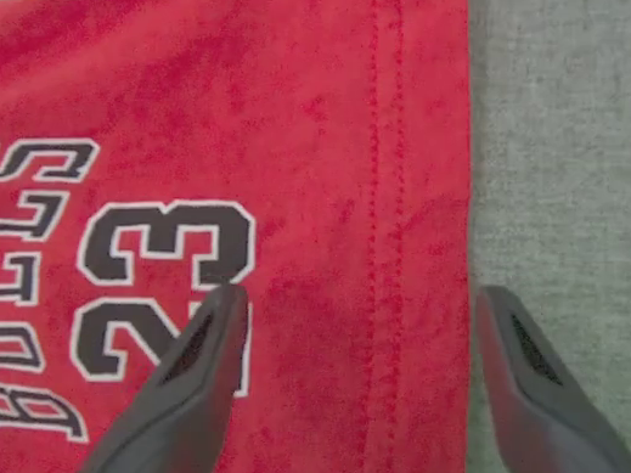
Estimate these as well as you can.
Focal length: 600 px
Question: Of the spot at (119, 186) and the spot at (176, 386), which lies nearer to the camera?
A. the spot at (119, 186)
B. the spot at (176, 386)
Answer: B

Question: Tell me the distance between the camera and the red cloth located at (317, 95).
A. 0.120 m
B. 0.066 m
Answer: A

Question: Check whether the distance from the camera to the spot at (192, 204) is below 0.2 m.
A. No
B. Yes
Answer: B

Question: The spot at (326, 270) — depth?
A. 0.059 m
B. 0.422 m
C. 0.219 m
D. 0.114 m
Answer: D

